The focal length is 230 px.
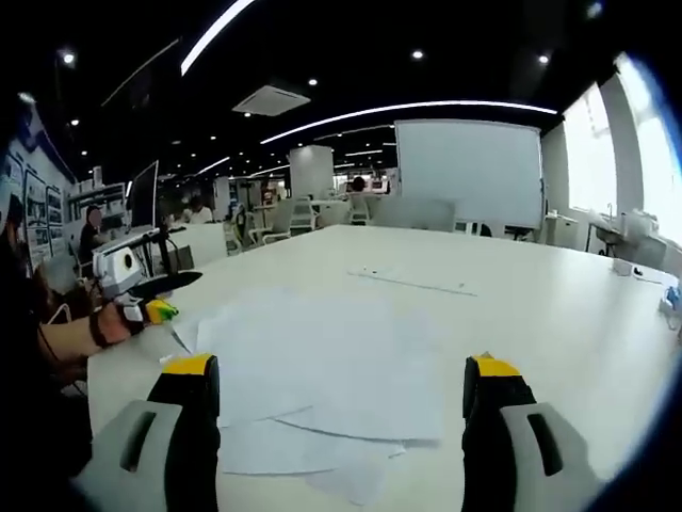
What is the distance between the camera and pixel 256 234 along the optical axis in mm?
2528

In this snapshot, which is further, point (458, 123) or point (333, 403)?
point (458, 123)

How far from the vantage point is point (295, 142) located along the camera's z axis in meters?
4.857

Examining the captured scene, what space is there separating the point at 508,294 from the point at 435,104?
4207mm

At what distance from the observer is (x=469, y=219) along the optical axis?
44.00 inches

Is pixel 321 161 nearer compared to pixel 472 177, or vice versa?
pixel 472 177

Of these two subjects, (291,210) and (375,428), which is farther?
(291,210)

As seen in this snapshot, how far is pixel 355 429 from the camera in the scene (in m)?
0.150

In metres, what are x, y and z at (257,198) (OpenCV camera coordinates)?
(-1.964, -1.409, 4.836)

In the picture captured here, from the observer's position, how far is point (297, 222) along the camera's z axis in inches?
130.82

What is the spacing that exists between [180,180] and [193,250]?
4.419 m

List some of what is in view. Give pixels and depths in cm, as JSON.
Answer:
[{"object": "thin pale strip", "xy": [410, 283], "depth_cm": 44.5}]

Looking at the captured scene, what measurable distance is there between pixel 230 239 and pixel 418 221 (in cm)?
218.7

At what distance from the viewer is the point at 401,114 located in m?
4.006

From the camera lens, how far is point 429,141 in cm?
107.2

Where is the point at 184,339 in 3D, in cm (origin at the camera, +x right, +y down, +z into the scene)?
(-23.8, 12.2, 26.4)

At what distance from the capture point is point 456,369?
20.3 cm

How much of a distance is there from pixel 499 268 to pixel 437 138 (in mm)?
916
